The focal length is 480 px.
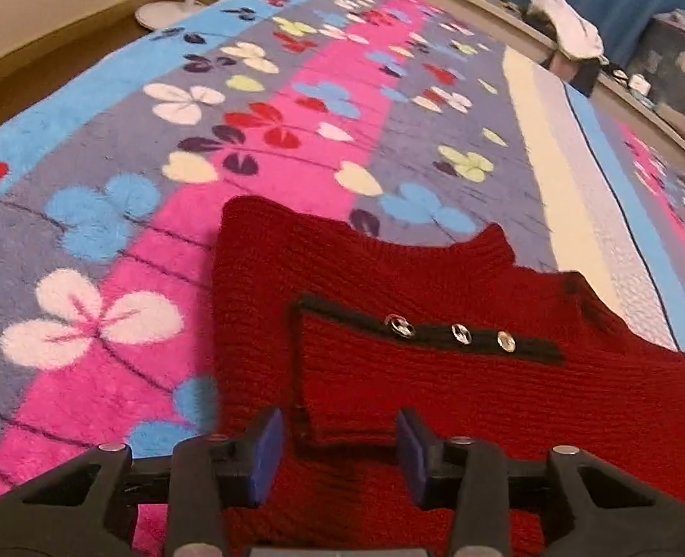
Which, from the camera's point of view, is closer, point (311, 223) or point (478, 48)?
point (311, 223)

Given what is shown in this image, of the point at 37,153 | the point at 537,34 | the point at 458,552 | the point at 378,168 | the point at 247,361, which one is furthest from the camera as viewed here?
the point at 537,34

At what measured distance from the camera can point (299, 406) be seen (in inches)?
7.16

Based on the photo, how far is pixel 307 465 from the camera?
0.17 m

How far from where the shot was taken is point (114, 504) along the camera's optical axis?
0.230ft

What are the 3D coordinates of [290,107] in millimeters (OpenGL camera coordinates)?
(-48, 157, -417)

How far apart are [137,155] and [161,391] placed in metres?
0.17

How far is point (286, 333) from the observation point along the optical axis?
0.676 ft

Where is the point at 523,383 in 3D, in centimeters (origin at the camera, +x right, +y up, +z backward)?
(10.2, -5.8, -25.0)

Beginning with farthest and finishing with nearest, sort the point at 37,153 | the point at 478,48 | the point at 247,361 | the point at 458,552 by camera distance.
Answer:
1. the point at 478,48
2. the point at 37,153
3. the point at 247,361
4. the point at 458,552

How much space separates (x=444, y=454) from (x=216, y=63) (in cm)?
44.0

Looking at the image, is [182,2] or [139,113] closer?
[139,113]

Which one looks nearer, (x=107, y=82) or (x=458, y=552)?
(x=458, y=552)

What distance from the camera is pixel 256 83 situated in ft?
1.41

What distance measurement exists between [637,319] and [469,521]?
0.46 metres

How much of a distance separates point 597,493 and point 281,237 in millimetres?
191

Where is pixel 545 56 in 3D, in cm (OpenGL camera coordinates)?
(79.8, 88.9, -161.9)

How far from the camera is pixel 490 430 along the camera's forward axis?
214 millimetres

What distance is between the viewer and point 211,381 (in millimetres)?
205

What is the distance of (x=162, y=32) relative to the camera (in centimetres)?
46.0

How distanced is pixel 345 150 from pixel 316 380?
0.847ft

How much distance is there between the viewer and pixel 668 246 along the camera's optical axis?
66.0cm

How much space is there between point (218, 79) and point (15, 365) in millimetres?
326
